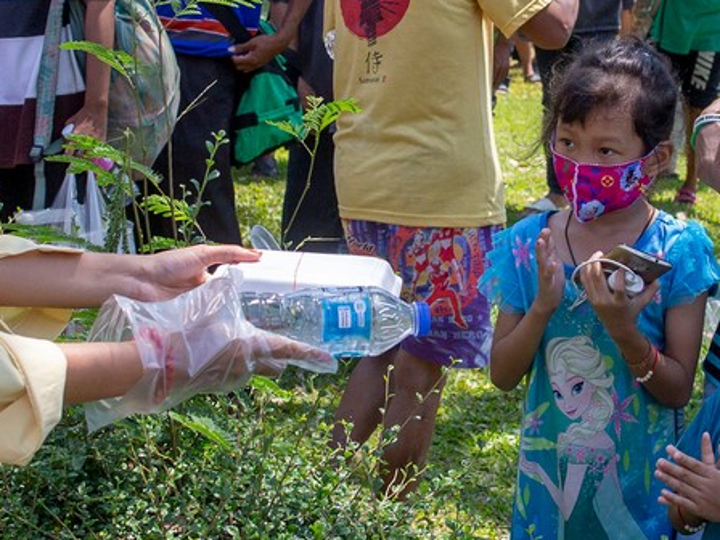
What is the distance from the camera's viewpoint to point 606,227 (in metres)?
3.57

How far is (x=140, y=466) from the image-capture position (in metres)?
3.25

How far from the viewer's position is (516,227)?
12.2ft

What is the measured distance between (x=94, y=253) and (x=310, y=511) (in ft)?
2.12

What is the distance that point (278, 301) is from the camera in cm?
279

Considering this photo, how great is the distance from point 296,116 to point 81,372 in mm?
3783

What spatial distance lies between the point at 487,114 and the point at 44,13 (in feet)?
6.07

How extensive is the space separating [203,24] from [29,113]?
741 millimetres

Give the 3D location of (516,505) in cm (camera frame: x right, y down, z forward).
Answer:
(35, 53, 373)

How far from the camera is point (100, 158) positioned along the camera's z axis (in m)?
3.77

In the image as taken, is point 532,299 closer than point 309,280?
No

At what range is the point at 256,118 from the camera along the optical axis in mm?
6444

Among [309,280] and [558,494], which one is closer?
[309,280]

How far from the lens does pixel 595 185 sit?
3504 millimetres

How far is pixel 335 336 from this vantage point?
284 centimetres

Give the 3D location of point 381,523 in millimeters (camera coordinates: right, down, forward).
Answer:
(40, 448, 2945)

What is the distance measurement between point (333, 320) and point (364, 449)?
1.81 ft

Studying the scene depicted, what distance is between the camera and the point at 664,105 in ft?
11.7

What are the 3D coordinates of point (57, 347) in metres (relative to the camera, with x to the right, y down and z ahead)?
(-0.44, 0.11, 2.42)

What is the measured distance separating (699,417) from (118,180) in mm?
1374
